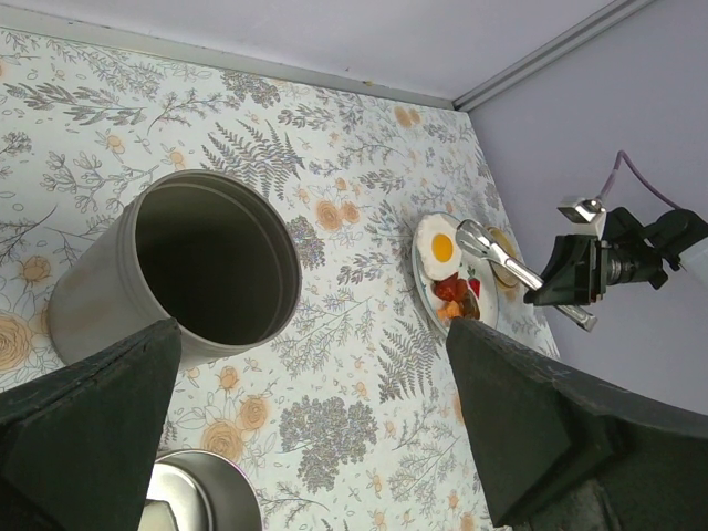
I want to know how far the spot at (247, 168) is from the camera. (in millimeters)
498 mm.
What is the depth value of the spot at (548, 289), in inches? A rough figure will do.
28 in.
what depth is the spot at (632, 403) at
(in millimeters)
83 mm.
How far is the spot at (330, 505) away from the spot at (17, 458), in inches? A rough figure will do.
17 in.
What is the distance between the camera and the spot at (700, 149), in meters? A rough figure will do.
0.77 m.
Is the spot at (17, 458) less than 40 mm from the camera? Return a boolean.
False
